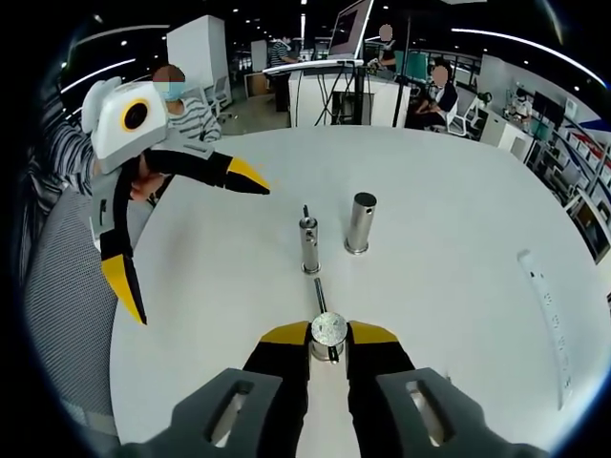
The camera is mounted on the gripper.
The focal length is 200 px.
Q1. What's nearer the camera in this picture, point 255,304 or point 294,165? Answer in a sentence.
A1. Point 255,304 sits closer.

Q2. What's nearer the camera in this picture, point 338,365 or point 271,218? Answer in a sentence.
A2. Point 338,365 sits closer.

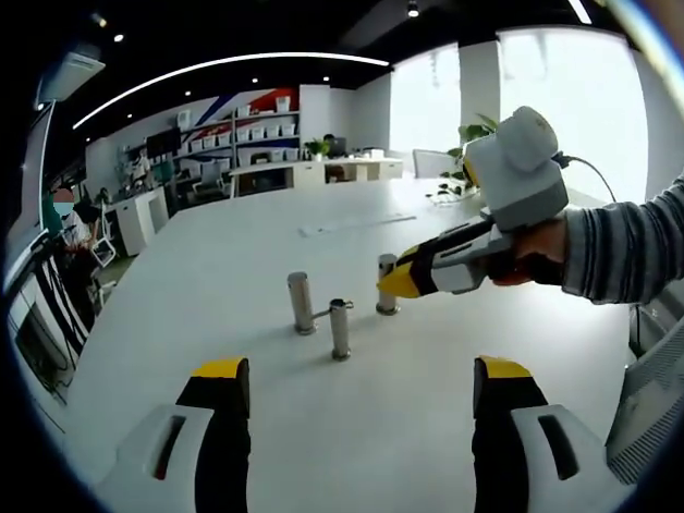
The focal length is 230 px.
Q3. What's nearer the camera in this picture, point 369,456 or point 205,232? Answer in a sentence.
A3. Point 369,456 sits closer.

Q4. What's nearer the camera in this picture, point 418,304 or point 258,405? Answer in a sentence.
A4. Point 258,405 sits closer.

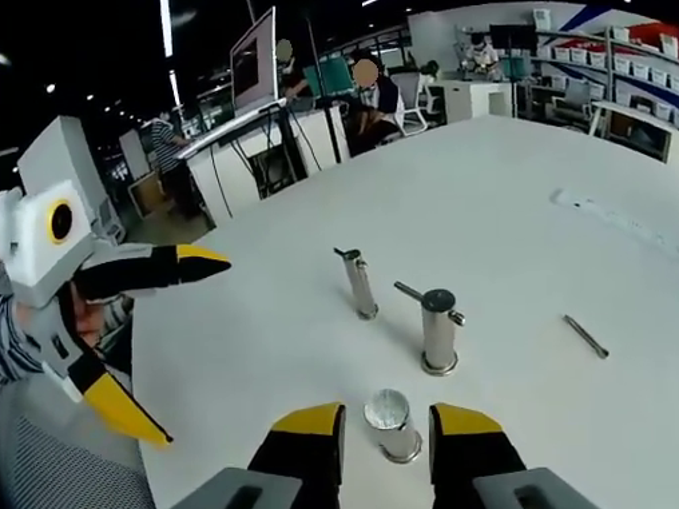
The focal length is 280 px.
Q5. What's nearer the camera in this picture, point 201,115 or point 449,88? Answer in a sentence.
A5. Point 449,88 sits closer.

Q6. What's nearer the camera in this picture, point 587,327 or point 153,215? Answer in a sentence.
A6. Point 587,327 sits closer.

